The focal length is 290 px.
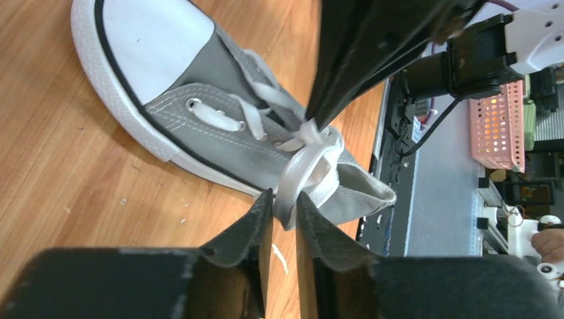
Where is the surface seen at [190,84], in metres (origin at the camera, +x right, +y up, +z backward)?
(-0.053, 0.042, -0.156)

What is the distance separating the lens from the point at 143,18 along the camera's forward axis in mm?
143

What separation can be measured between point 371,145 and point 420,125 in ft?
0.562

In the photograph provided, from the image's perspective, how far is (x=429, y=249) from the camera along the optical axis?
1.594 feet

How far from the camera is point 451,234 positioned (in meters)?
0.576

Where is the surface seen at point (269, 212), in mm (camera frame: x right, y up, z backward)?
(-7, -21, -119)

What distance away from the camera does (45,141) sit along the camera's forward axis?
14.7 cm

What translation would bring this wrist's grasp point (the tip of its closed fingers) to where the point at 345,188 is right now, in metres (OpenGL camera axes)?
(0.051, -0.005, -0.094)

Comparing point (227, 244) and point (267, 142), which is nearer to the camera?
point (227, 244)

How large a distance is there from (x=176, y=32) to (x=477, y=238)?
81.1cm

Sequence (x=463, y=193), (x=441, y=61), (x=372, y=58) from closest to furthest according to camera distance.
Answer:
(x=372, y=58) < (x=441, y=61) < (x=463, y=193)

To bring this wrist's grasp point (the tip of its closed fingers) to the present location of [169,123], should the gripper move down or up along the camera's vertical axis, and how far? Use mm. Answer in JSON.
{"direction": "up", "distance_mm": 39}

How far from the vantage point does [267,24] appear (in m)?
0.263

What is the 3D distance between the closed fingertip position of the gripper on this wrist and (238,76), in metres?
0.081

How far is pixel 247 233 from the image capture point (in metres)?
0.090

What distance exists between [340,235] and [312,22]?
279mm

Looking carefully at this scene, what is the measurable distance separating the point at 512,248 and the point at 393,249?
719 mm

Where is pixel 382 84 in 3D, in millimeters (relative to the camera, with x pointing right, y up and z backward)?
(136, 112, -410)

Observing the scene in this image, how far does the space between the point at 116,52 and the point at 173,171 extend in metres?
0.081

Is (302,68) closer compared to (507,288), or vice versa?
(507,288)

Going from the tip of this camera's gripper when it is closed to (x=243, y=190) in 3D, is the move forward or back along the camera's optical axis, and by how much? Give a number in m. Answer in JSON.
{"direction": "forward", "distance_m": 0.064}

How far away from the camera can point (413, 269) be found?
3.3 centimetres

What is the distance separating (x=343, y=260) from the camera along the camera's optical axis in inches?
2.69

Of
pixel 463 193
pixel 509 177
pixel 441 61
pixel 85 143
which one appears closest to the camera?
pixel 85 143

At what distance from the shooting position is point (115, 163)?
169 mm

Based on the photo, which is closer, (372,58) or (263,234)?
(263,234)

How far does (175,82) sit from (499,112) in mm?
794
